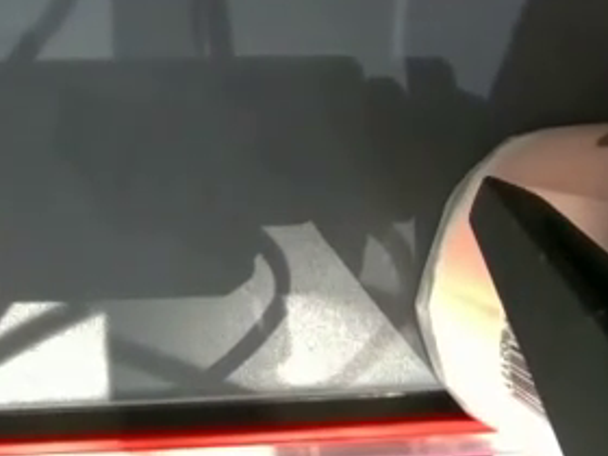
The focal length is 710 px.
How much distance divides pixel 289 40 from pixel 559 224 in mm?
81

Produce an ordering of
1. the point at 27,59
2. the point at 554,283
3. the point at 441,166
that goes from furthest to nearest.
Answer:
1. the point at 441,166
2. the point at 27,59
3. the point at 554,283

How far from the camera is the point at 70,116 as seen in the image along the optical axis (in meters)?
0.165

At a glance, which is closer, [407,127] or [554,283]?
[554,283]

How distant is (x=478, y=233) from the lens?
0.471 feet

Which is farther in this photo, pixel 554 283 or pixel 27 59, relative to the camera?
pixel 27 59

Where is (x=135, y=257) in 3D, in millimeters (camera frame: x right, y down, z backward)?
(-42, 7, -174)

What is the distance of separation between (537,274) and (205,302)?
0.280ft

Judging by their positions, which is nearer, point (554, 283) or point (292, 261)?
point (554, 283)

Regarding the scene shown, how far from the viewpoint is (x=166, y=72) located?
170 millimetres

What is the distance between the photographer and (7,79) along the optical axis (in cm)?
16.0

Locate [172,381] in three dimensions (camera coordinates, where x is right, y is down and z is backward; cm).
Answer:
(-3.4, 3.9, -18.1)

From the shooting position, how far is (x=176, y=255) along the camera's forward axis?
6.96 inches

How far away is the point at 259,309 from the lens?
0.185 m

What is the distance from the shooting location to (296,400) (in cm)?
19.1

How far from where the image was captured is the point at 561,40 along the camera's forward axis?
19.3 centimetres

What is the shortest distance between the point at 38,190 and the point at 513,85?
12.1 cm

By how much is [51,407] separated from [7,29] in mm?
95

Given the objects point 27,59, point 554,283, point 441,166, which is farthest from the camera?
point 441,166

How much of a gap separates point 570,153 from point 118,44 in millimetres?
102

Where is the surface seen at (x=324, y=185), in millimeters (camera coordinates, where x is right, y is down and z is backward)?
(4, -11, -185)

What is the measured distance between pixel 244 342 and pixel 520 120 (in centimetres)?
8.9

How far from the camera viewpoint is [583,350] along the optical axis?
0.353ft
